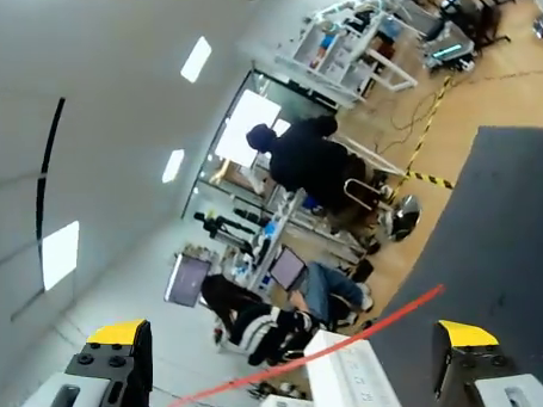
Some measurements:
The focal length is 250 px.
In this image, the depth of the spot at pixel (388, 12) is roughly 1.65m.
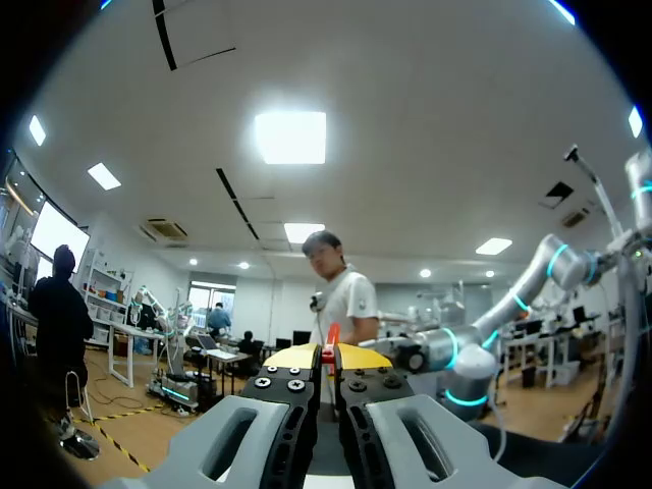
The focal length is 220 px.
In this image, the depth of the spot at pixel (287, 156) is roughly 1.82m.
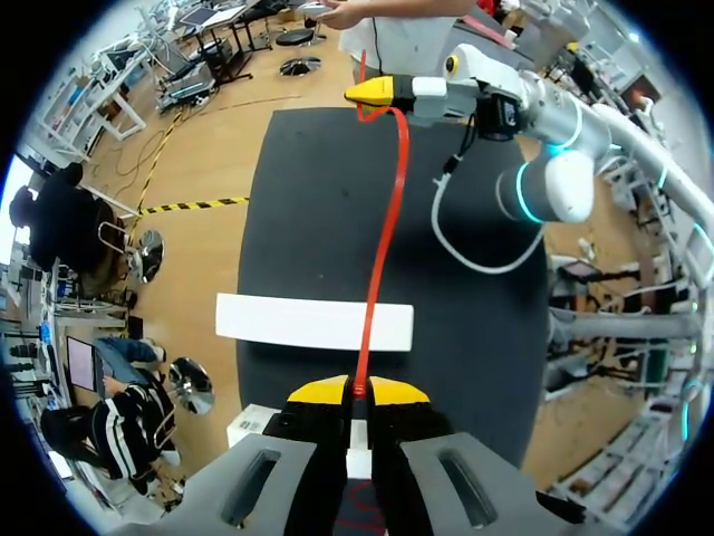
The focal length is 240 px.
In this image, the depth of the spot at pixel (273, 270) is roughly 0.41m.
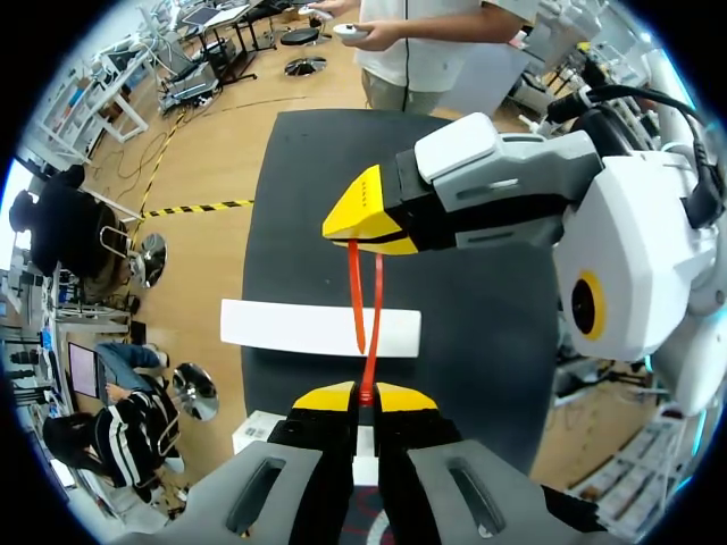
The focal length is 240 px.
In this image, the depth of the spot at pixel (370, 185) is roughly 0.10m.
